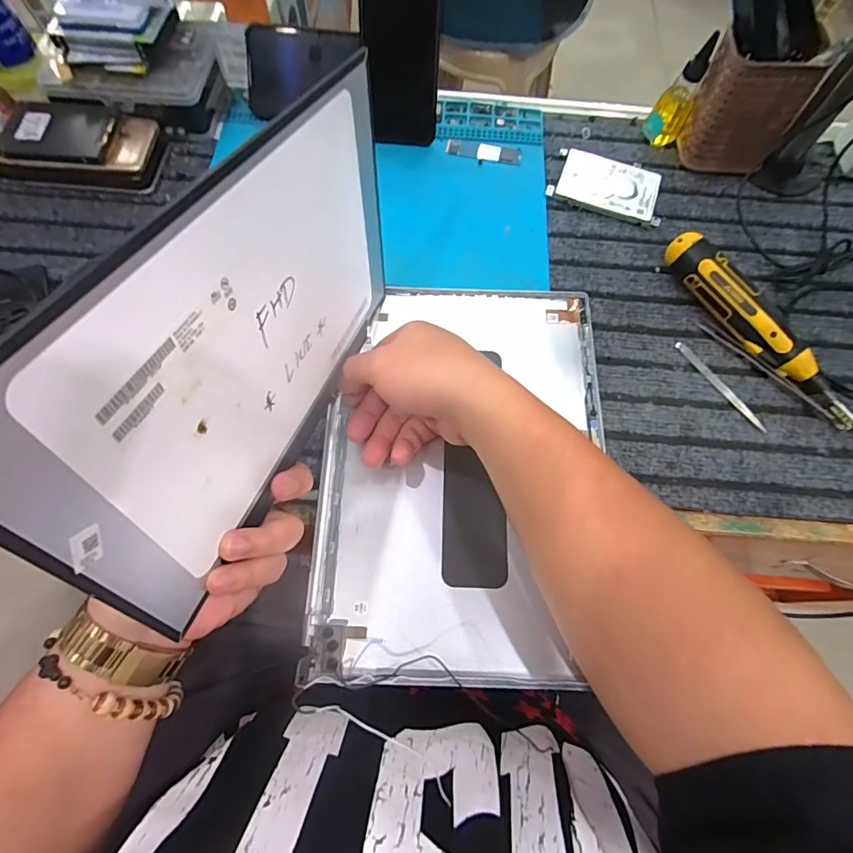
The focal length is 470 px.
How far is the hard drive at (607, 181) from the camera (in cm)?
46.9
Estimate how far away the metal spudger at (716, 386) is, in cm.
39.7
